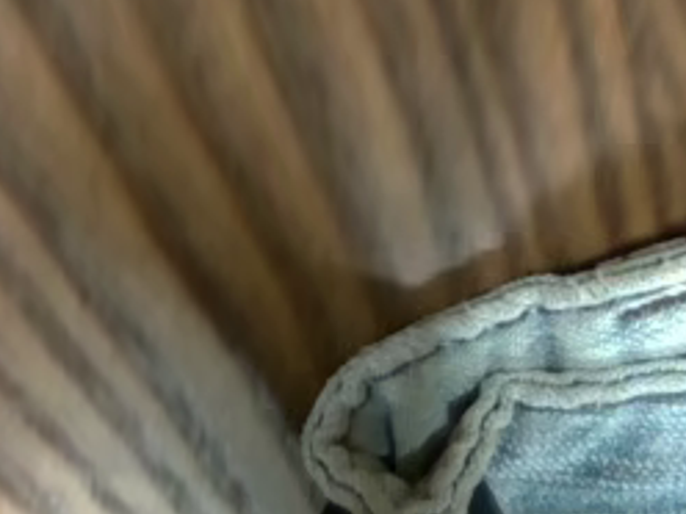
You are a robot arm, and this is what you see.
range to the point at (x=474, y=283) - 8.8 cm
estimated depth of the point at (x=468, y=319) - 8.7 cm
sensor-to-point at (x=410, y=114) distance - 7.9 cm
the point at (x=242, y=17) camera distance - 7.2 cm
